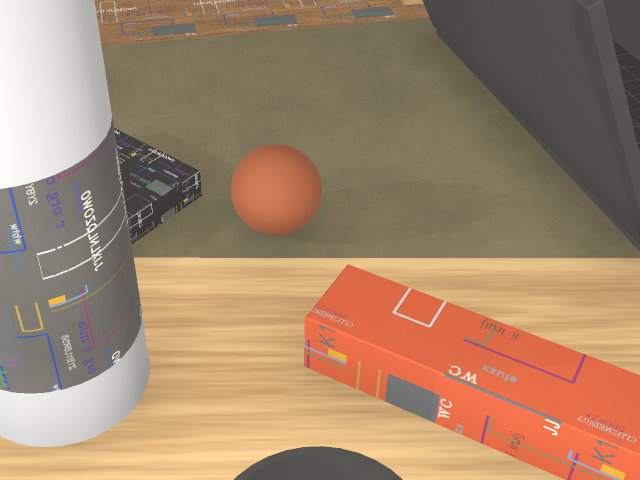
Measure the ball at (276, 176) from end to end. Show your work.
True size ≈ 5.4 cm
Edge pixels: (276, 144), (276, 235)
Size in pixels = 235 - 144 = 91 px
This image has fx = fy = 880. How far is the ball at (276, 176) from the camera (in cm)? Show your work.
Depth = focal length * true size / size in pixels = 880 * 5.4 / 91 = 52.2 cm
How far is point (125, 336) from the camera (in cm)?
41.2
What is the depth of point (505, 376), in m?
0.415
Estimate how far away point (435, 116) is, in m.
0.659
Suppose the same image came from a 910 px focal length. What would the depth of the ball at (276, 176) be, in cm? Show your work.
Depth = focal length * true size / size in pixels = 910 * 5.4 / 91 = 54.0 cm
